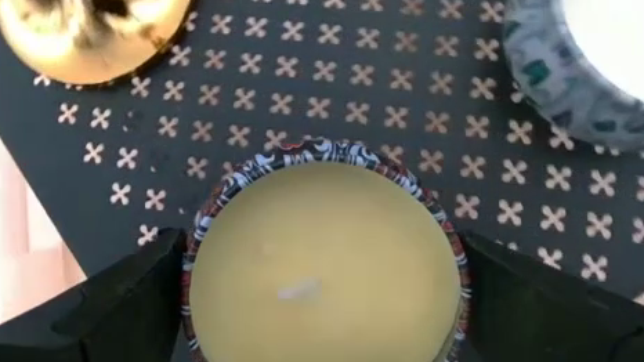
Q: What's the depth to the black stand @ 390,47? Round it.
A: 13 centimetres
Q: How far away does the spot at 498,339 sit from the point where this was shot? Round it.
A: 9 centimetres
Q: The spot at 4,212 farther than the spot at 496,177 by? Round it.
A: 15 centimetres
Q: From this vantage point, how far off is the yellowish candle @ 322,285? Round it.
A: 9 centimetres
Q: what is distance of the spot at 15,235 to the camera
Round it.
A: 27 centimetres
